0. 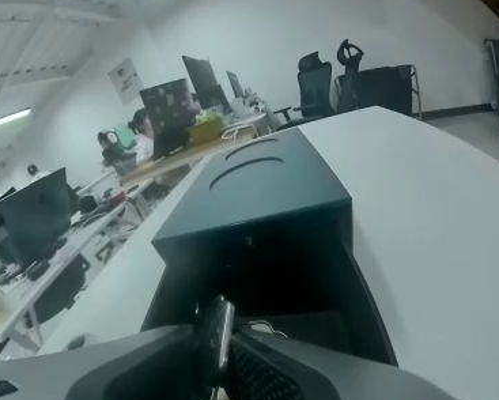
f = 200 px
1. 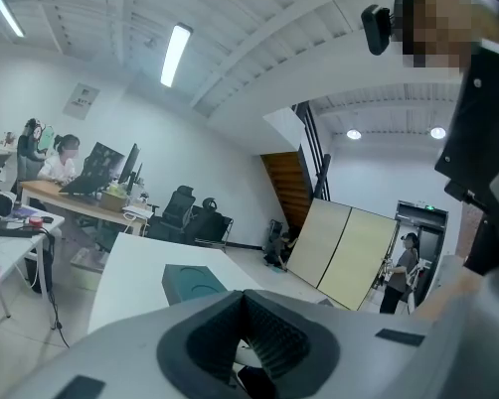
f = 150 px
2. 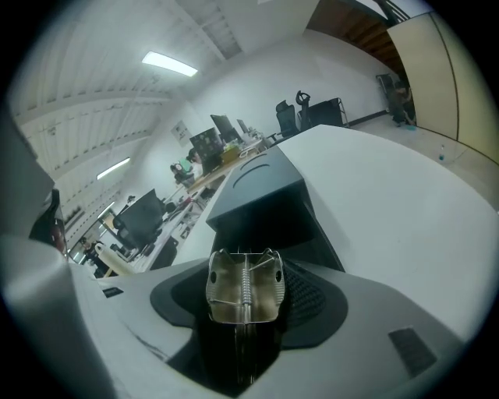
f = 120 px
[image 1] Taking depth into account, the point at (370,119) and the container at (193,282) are 29 ft apart.
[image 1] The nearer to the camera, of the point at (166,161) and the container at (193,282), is the container at (193,282).
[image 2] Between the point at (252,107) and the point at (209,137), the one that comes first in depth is the point at (209,137).
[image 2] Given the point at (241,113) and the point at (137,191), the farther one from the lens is the point at (137,191).
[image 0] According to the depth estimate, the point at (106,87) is 11 ft from the camera.
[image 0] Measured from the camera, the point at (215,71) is 11 ft away.
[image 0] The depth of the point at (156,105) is 4 ft.
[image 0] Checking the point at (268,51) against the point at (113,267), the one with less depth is the point at (113,267).
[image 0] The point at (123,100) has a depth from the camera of 11 ft.
